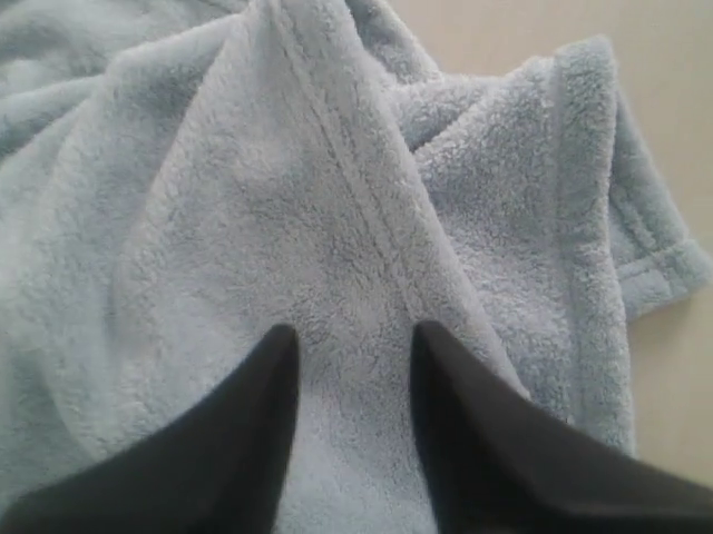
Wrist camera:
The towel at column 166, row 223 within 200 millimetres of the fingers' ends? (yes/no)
Yes
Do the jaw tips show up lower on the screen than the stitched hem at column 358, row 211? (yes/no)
Yes
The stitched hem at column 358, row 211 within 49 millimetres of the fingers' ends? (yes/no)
No
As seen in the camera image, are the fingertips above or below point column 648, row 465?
Above
